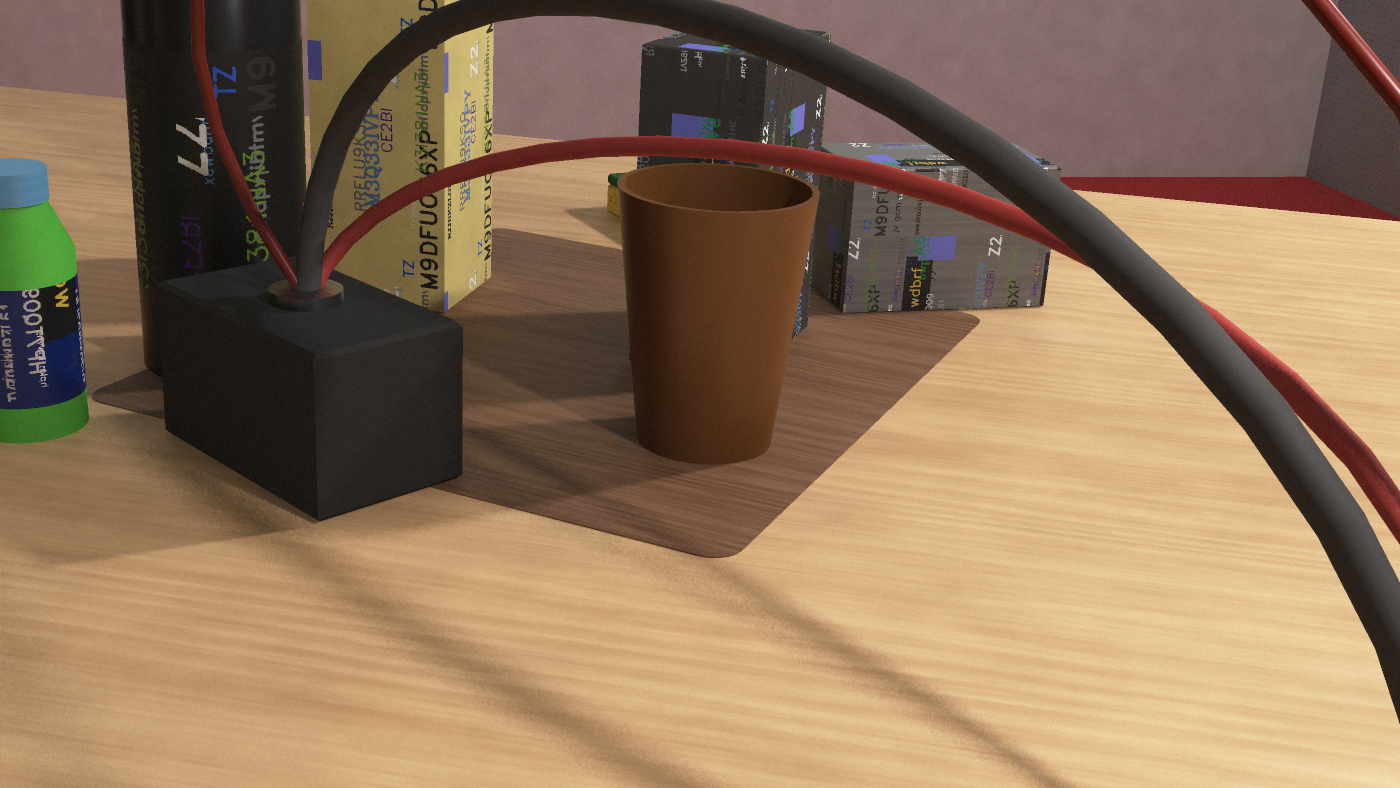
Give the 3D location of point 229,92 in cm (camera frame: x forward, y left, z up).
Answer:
(71.3, 20.0, 12.8)

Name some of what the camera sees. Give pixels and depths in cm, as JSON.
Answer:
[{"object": "box", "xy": [919, 241], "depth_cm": 90.2}]

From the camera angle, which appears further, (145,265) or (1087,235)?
(145,265)

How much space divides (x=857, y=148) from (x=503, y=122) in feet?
10.201

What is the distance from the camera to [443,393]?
25.83 inches

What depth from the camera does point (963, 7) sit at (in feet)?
13.441

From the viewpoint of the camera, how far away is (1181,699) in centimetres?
54.6

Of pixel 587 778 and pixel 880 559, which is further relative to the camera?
pixel 880 559

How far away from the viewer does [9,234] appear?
2.170 feet

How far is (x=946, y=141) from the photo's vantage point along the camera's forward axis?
0.397 metres

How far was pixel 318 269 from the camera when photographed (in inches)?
26.07

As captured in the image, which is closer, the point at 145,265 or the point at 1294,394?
the point at 1294,394

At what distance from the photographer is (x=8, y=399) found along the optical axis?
26.76 inches

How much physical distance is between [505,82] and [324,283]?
3.329m

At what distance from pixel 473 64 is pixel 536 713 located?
44.1cm

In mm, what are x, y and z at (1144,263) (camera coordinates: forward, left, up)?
(366, -97, 28)

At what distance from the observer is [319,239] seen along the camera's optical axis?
661 mm

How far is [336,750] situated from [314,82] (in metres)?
0.446
